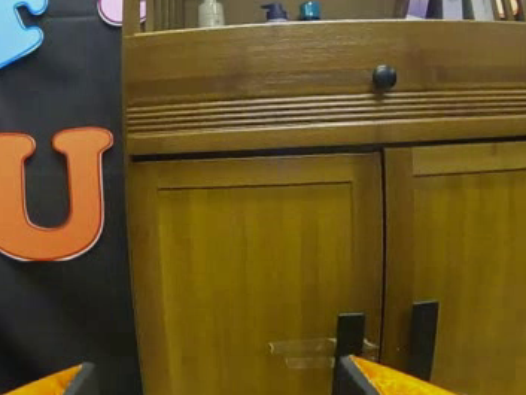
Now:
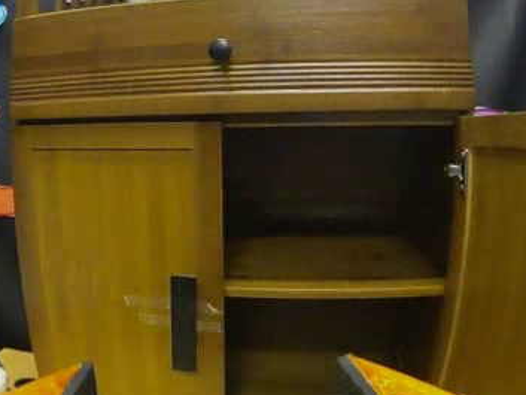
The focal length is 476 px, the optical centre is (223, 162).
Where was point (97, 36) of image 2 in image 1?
[233, 59]
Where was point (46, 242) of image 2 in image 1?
[173, 290]
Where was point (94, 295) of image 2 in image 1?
[234, 347]
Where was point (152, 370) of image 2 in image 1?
out of view
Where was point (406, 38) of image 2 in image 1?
out of view
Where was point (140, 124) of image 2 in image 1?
[292, 156]
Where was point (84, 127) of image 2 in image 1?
[224, 160]
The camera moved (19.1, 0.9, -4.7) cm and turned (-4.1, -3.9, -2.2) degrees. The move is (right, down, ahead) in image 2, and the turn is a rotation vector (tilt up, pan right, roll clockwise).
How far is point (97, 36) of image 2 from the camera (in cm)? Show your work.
Same point in image 1: (233, 59)
Lens distortion: too large to triangulate
Depth by eye ≈ 51.0 cm
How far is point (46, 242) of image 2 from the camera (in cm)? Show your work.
Same point in image 1: (173, 290)
Lens distortion: too large to triangulate
Depth by eye ≈ 54.0 cm
